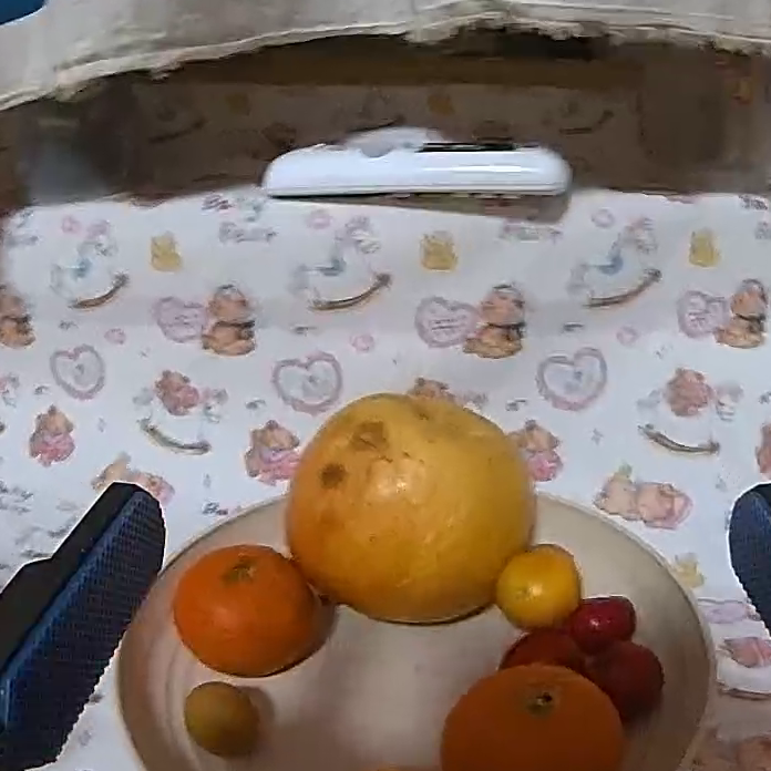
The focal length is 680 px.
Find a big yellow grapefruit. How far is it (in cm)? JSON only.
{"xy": [412, 507], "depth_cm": 20.6}
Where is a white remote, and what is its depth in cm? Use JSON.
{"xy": [418, 174], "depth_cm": 29.9}
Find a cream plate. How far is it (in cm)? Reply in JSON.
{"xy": [684, 635], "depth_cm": 19.9}
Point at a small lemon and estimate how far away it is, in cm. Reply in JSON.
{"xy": [540, 585], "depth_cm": 20.4}
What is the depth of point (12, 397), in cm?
33.4
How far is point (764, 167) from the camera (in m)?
0.333
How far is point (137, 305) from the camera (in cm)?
32.2
